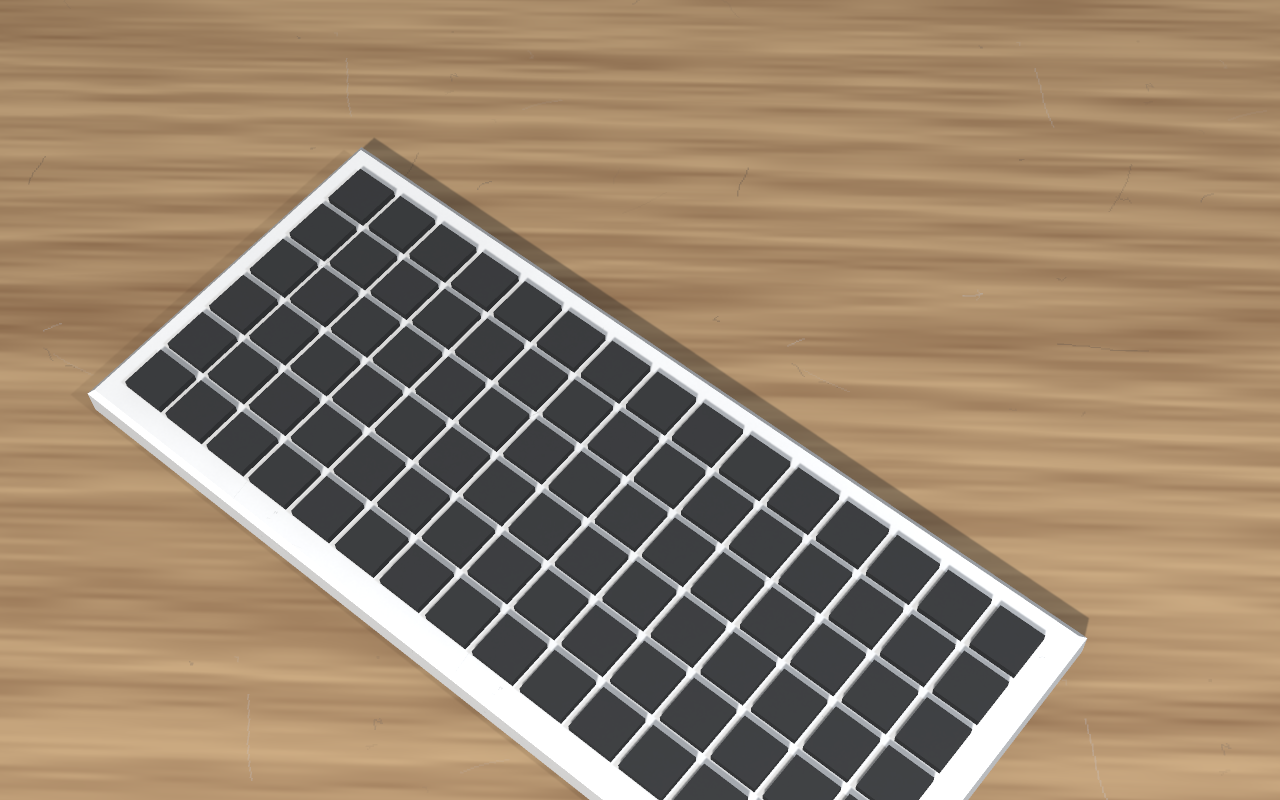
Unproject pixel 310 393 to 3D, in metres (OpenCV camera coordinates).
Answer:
(-0.106, -0.002, 0.646)

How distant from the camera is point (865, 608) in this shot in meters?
0.601

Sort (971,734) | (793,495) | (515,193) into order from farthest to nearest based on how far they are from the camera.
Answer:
1. (515,193)
2. (793,495)
3. (971,734)

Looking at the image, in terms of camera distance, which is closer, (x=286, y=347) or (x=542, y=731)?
(x=542, y=731)

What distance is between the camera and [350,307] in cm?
66.6

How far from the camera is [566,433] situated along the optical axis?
638mm

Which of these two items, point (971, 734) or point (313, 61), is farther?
point (313, 61)

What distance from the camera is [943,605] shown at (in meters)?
0.601

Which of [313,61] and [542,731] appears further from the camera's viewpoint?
[313,61]

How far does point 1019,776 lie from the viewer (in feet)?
1.935

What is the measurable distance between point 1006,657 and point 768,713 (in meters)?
0.073

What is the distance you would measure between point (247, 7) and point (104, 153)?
8.2 cm

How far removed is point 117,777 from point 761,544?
0.675ft

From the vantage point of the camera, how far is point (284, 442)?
64.0 cm

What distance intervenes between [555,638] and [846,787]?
97 mm

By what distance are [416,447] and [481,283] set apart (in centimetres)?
6.5

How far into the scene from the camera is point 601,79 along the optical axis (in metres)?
0.732

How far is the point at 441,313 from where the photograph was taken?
660mm

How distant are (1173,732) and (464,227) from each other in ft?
0.930

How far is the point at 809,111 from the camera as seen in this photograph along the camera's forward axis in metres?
0.722

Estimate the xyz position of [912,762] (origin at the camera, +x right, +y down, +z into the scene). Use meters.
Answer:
(0.078, 0.104, 0.575)

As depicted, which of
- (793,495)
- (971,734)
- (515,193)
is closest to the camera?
(971,734)

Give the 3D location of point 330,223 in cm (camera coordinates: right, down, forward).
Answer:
(-10.5, -6.0, 68.1)
